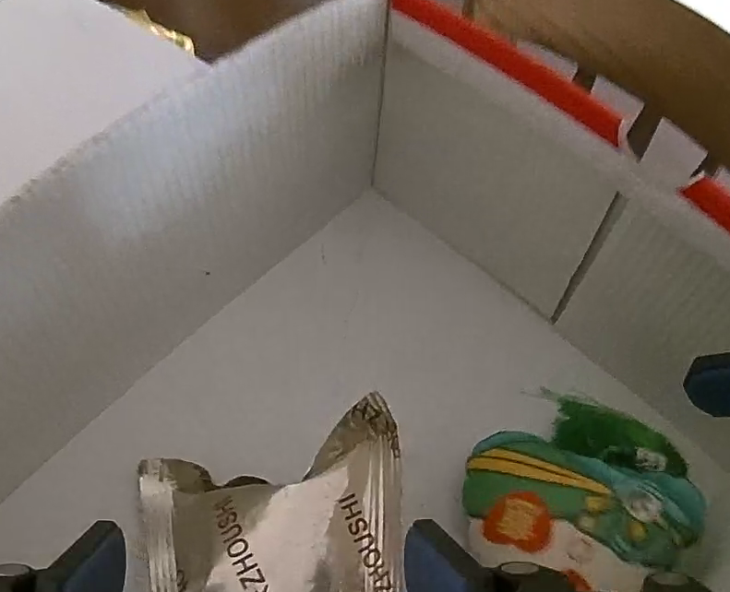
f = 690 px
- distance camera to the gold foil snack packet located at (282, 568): 6 in
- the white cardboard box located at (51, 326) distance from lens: 8 in
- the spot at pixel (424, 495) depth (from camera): 9 in
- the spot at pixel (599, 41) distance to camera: 16 in
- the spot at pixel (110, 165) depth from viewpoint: 7 in
